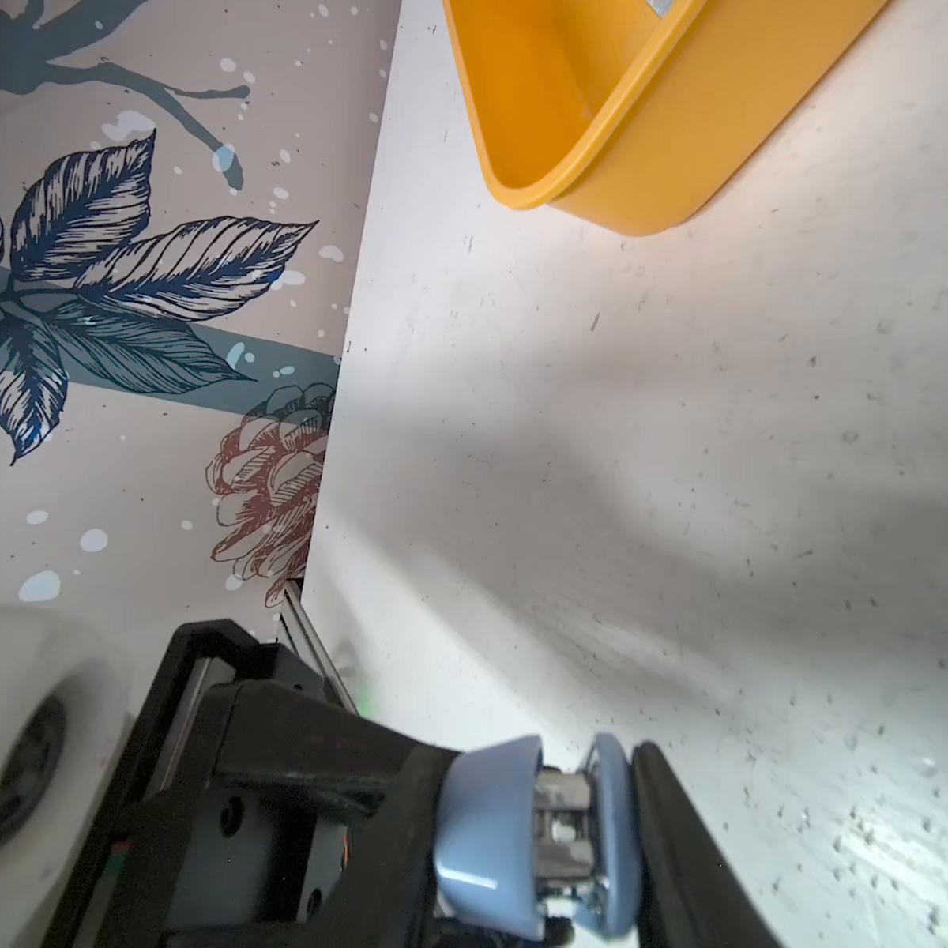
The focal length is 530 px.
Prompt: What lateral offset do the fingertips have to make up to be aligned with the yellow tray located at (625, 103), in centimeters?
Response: 2.6 cm right.

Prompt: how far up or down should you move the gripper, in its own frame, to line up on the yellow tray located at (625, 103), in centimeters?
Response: 10.5 cm up.

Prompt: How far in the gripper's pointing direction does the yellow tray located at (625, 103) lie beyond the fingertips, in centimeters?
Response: Around 10.8 cm.

